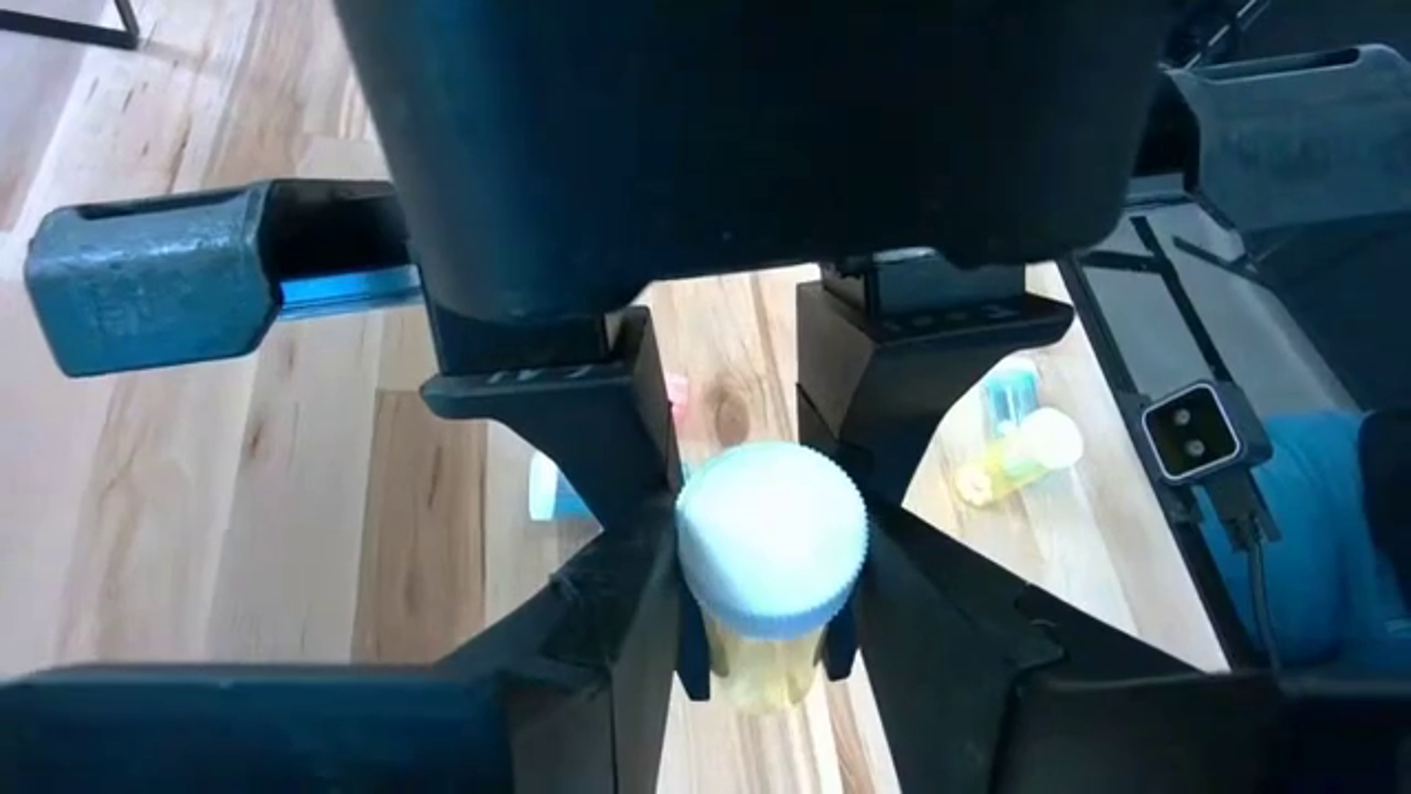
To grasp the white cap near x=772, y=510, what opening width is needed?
23 millimetres.

